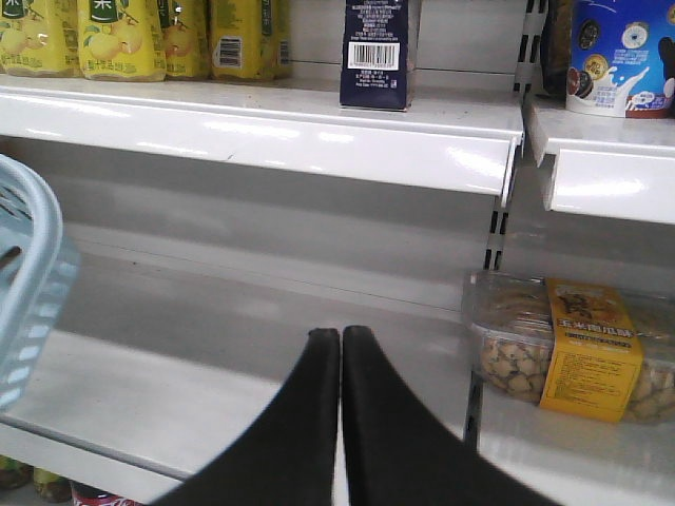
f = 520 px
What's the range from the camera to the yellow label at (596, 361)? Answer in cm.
Roughly 47.8 centimetres

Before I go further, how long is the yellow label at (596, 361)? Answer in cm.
Roughly 14.4 centimetres

